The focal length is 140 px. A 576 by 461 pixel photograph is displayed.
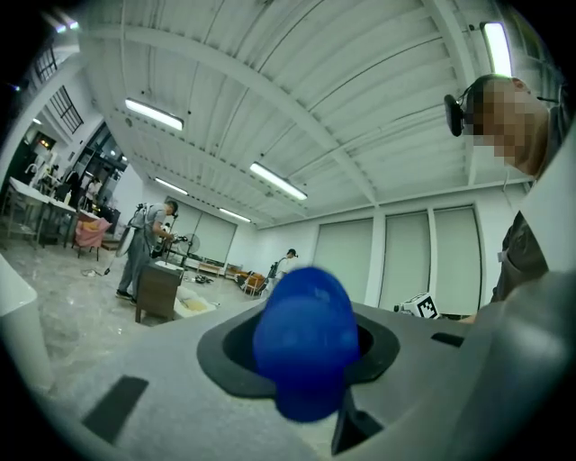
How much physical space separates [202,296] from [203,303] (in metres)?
1.003

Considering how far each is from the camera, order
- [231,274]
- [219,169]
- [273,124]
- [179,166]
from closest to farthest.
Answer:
[273,124]
[219,169]
[179,166]
[231,274]

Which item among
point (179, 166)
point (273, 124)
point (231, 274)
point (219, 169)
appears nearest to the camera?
point (273, 124)

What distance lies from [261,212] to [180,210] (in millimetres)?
3282

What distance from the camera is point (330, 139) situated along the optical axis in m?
1.509

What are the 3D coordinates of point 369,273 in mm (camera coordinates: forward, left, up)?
(2243, -1405, -773)

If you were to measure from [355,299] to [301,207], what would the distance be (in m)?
2.535

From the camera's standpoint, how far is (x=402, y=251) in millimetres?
2020

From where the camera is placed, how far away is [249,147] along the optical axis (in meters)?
2.068

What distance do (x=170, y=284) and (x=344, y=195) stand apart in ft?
10.831

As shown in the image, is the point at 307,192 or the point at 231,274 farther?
the point at 231,274

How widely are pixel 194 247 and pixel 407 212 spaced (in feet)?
21.181

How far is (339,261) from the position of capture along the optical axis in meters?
2.939

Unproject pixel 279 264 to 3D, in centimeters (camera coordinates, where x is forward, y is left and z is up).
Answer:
(332.8, 31.7, -83.1)

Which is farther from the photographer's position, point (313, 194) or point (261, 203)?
point (261, 203)

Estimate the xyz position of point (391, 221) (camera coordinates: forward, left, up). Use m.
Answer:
(2.299, -1.922, 0.173)

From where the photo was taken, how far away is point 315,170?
2.308m

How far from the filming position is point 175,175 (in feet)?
11.066

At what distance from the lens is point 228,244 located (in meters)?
5.388

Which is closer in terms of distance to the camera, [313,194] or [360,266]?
[360,266]

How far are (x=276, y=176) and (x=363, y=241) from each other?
2137 millimetres

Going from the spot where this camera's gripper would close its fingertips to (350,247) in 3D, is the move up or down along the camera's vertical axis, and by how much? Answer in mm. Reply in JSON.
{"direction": "down", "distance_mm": 304}

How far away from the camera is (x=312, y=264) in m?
3.457

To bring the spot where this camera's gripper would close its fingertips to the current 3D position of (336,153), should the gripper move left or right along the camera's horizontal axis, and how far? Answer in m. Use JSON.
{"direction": "right", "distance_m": 0.564}

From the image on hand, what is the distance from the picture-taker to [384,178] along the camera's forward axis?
6.502ft

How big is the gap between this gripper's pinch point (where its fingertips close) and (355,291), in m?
2.888

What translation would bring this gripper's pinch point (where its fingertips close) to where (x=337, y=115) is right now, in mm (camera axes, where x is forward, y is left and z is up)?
(1176, -519, 1413)
